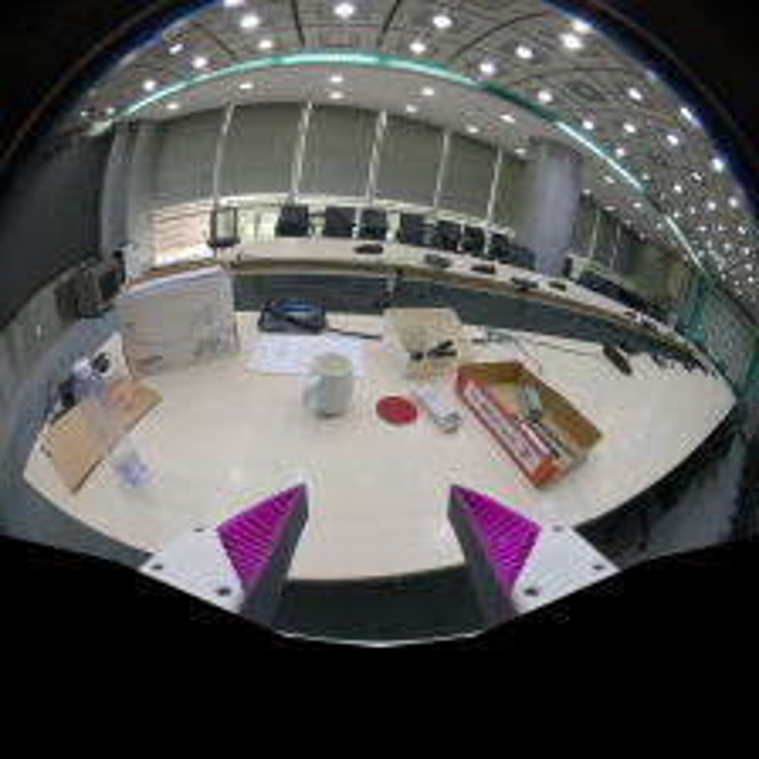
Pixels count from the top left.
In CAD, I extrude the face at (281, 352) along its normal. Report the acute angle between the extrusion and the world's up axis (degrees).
1
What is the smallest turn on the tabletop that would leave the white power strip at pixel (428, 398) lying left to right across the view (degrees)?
57
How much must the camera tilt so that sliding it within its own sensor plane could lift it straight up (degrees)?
34
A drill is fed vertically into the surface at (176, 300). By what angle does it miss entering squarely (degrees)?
89
